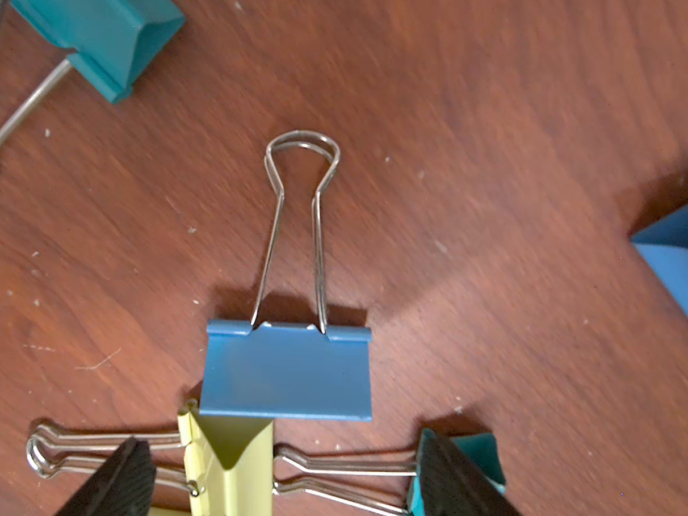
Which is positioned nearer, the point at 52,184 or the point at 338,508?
the point at 52,184

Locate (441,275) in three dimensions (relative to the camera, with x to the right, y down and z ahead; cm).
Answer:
(2.9, 0.5, 12.3)

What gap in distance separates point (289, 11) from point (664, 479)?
0.20 m

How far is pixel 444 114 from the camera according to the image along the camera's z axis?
106 mm

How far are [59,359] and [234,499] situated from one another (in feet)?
0.26

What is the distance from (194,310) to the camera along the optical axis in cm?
12.2

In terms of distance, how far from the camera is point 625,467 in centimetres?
15.7

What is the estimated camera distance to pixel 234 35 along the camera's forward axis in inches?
3.69

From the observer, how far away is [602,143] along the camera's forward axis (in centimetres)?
11.2

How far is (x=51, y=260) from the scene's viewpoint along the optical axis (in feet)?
0.37

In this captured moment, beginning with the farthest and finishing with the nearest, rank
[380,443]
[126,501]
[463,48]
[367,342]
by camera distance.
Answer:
[380,443], [367,342], [463,48], [126,501]

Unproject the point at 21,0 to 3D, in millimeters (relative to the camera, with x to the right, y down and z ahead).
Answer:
(-79, -59, 81)

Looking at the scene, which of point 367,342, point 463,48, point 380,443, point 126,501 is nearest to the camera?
point 126,501

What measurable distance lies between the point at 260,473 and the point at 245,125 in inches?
4.22

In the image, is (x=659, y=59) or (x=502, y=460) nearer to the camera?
(x=659, y=59)

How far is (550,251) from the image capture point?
12.3 centimetres

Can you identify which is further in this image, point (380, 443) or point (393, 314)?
point (380, 443)

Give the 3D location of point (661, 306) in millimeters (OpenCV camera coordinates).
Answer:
(95, 13, 133)

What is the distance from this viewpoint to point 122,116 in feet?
0.32

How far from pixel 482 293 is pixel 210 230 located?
0.09 meters

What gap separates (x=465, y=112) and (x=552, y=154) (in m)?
0.03

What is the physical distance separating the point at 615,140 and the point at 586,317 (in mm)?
51

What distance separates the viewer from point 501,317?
0.428ft
